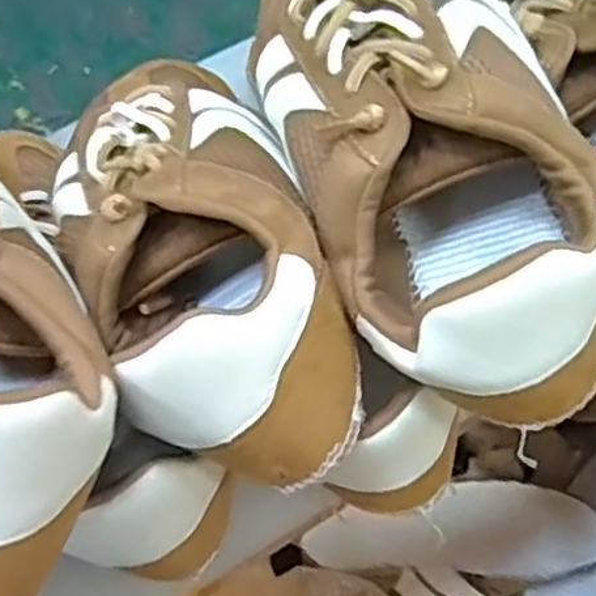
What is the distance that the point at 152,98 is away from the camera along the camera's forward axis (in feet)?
1.208

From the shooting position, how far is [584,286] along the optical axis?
26.8 cm

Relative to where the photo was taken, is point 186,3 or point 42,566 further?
point 186,3

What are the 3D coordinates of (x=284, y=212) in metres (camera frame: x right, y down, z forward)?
(-0.005, -0.029, 0.289)

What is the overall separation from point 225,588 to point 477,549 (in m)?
0.227

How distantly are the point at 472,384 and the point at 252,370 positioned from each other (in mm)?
71

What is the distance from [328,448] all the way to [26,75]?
0.361 m

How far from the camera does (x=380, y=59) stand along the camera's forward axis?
1.001ft

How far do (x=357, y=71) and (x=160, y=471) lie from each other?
160mm

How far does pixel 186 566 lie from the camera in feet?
1.124

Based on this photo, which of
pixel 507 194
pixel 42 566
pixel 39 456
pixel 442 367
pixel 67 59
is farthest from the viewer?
pixel 67 59

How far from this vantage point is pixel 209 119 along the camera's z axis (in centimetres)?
34.4

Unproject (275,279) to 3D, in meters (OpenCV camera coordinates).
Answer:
(-0.007, -0.006, 0.273)

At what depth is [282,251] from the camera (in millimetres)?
281

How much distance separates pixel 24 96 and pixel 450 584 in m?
0.489

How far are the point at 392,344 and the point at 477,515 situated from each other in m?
0.473

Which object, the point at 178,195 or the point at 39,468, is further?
the point at 178,195

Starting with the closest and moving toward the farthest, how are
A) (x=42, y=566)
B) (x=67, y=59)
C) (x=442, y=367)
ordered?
(x=42, y=566) < (x=442, y=367) < (x=67, y=59)

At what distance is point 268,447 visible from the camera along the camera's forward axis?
280 millimetres

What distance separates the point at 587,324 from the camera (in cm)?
27.4

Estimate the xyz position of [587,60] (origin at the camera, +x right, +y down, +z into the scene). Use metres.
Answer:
(0.119, -0.098, 0.358)

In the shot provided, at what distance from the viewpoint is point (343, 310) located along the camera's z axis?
29.4cm
